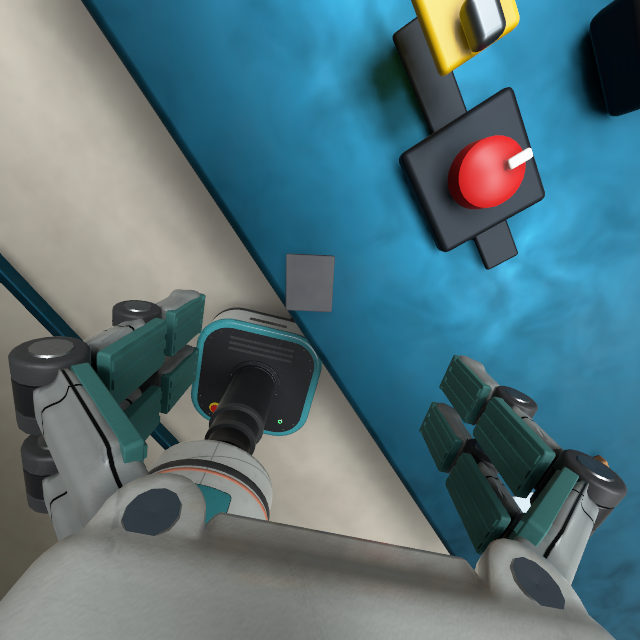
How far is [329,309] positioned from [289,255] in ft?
0.230

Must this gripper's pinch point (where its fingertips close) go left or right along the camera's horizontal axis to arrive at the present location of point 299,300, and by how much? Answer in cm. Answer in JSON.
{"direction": "left", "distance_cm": 2.2}

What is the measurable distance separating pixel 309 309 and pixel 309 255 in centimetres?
5.7

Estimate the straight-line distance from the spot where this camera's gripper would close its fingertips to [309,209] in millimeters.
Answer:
194

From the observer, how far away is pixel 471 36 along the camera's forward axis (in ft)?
0.554

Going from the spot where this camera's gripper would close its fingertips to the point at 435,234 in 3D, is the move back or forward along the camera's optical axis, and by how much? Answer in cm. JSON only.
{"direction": "forward", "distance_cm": 13.2}

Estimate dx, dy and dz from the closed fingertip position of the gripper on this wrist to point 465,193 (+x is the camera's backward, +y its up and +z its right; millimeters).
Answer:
(-92, 126, 117)

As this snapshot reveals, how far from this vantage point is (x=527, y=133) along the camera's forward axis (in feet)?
0.865

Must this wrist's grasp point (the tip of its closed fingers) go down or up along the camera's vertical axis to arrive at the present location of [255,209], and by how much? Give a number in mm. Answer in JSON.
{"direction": "up", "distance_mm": 132}

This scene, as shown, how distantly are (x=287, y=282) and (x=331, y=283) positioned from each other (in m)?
0.046

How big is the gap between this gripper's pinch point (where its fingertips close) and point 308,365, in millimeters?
951

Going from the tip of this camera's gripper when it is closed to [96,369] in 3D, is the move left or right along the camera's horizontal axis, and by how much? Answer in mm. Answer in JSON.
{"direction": "left", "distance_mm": 65}

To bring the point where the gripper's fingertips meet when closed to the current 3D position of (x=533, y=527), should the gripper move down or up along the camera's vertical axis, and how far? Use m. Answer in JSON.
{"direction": "down", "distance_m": 0.019}

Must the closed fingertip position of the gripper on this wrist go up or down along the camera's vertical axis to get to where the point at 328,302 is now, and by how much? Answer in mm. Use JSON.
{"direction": "up", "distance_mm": 42}

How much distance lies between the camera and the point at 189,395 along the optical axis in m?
1.377

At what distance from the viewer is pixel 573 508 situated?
0.068 metres

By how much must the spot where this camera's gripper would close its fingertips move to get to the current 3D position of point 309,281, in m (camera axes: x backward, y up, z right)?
(-0.158, 0.064, -0.012)

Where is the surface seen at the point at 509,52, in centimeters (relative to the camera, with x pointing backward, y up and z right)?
(-24.4, 22.1, 15.7)

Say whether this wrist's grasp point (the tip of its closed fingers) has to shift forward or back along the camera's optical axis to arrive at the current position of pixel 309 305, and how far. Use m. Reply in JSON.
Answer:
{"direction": "forward", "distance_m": 0.168}

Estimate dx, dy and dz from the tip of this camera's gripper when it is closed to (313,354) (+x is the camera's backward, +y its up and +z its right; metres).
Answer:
(-0.923, -0.102, -0.024)
